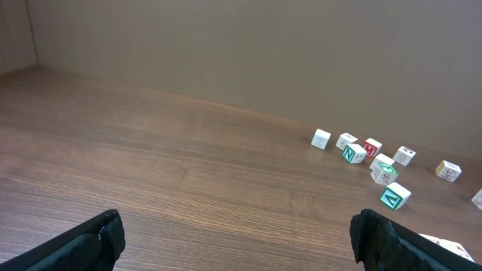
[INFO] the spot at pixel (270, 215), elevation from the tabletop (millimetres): 0
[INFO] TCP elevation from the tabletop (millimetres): 174
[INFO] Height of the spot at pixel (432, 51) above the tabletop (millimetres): 229
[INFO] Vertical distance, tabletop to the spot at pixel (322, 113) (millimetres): 33
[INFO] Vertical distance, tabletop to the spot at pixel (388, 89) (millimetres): 130
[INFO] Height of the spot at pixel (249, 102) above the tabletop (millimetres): 20
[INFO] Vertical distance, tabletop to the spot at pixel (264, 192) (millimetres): 0
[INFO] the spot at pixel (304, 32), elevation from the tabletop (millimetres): 208
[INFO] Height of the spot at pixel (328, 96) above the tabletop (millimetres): 79
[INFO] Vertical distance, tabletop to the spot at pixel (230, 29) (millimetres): 182
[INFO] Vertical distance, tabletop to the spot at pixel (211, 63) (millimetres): 98
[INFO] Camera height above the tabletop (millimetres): 249
